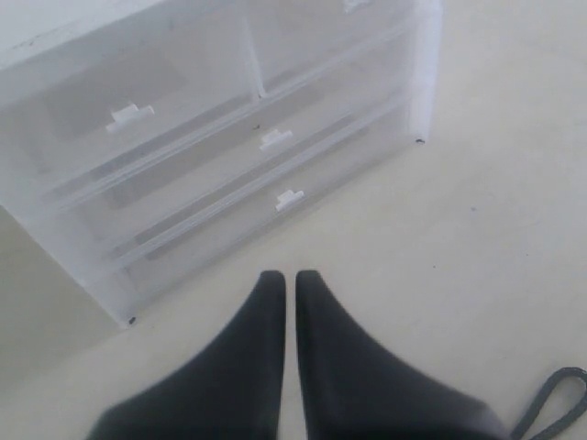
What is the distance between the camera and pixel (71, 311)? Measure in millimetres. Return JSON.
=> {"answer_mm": 415}
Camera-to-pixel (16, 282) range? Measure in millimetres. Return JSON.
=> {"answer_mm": 453}
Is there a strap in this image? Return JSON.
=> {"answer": true}
